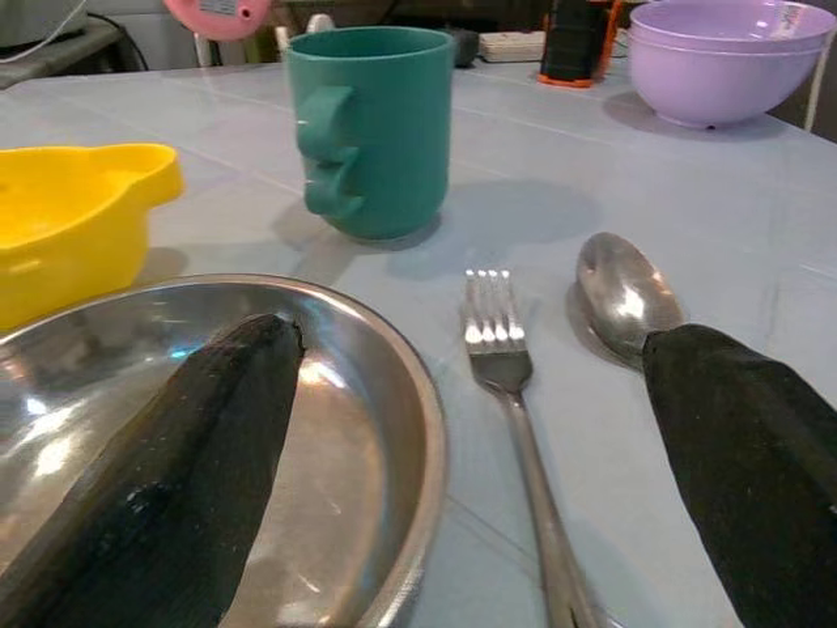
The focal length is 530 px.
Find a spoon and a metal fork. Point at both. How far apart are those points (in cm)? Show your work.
Spoon: at (627, 292), depth ~ 21.4 cm
Metal fork: at (510, 394), depth ~ 19.0 cm
Offset in the image plane ~ 6.3 cm
Depth offset = 21.4 - 19.0 = 2.4 cm
Straight-line distance = sqrt(offset in the image plane**2 + depth offset**2) = sqrt(6.3**2 + 2.4**2) = 6.7 cm
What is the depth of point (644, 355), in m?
0.10
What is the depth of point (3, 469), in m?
0.16
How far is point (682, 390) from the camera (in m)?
0.09
